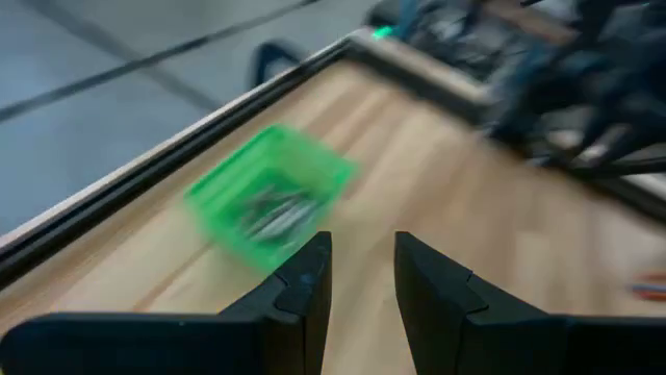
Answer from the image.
(1) How far does the green bin near <269, 198> sit from the surface at <191, 174> (millimeters)? Leave out the unit.
Solution: 95
(2) Find the real distance, not the image one, between the surface at <51, 70> and the surface at <73, 46>. (Unit: millimeters) Leave out the unit.
Solution: 252
(3) Work out whether the green bin near <269, 198> or the surface at <51, 70> is the more distant one.
Solution: surface at <51, 70>
(4) Is the surface at <19, 150> less than 2000 mm out from the lens? Write 1 for yes and 0 for no.
Solution: 1
(5) Is the surface at <191, 174> less than 600 mm from the camera? Write 1 for yes and 0 for no.
Solution: 1
(6) Along the viewing direction, how far away is the surface at <162, 175> (millimeters)? Leave out the unit.
Solution: 369
(7) camera to the surface at <73, 46> distance pls
(Unit: millimeters) Leave out the unit.
Solution: 1820
(8) What's the z-distance of the surface at <581, 209> from the camera (millimeters)? Leave out the unit.
Solution: 541
